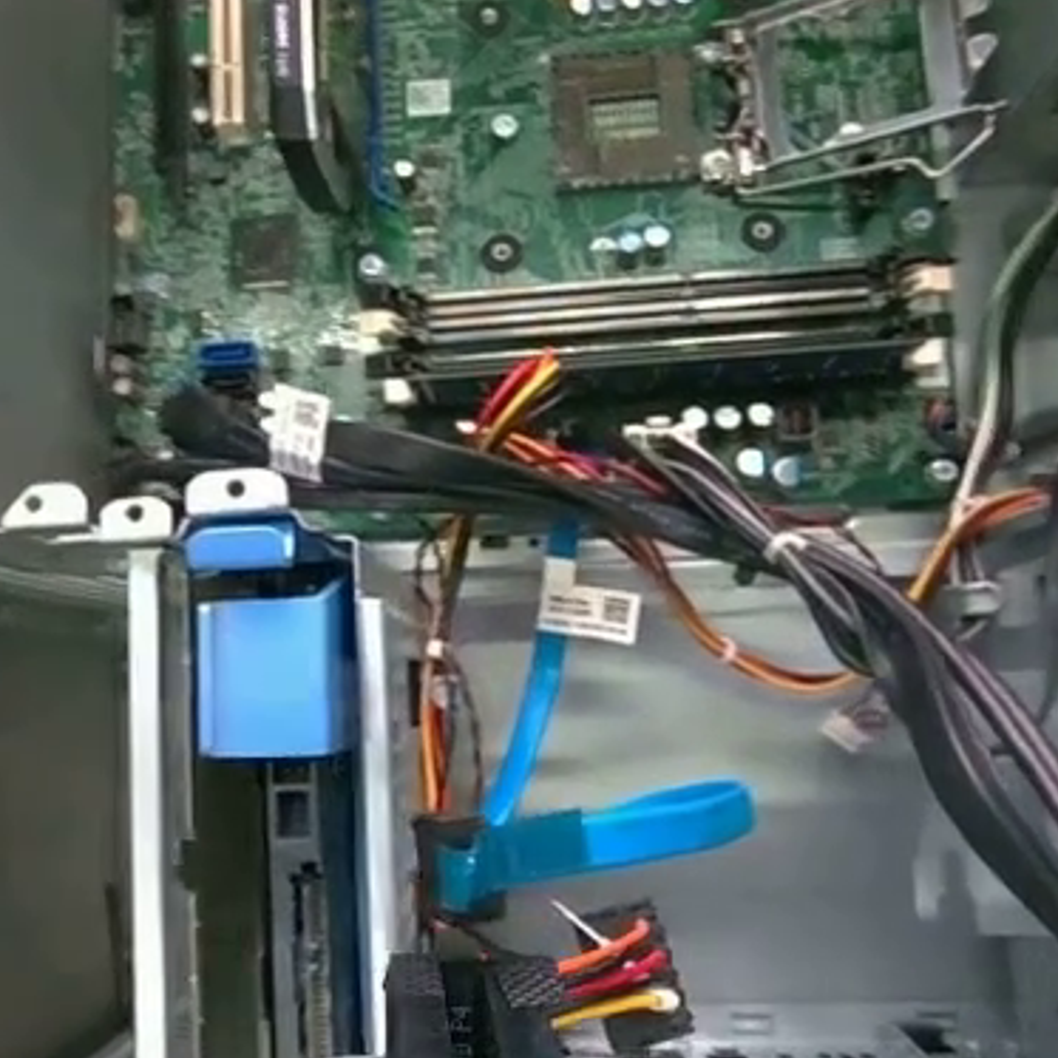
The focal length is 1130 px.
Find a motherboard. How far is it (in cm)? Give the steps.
Position in the image: (446, 131)
Edges: (117, 195), (943, 195)
Size in the image = 943 - 117 = 826 px
True size ≈ 24.4 cm
Distance = focal length × true size / size in the image = 1130 × 24.4 / 826 = 33.4 cm
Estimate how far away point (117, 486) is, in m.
0.31
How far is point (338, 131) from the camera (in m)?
0.29
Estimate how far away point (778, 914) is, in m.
0.32
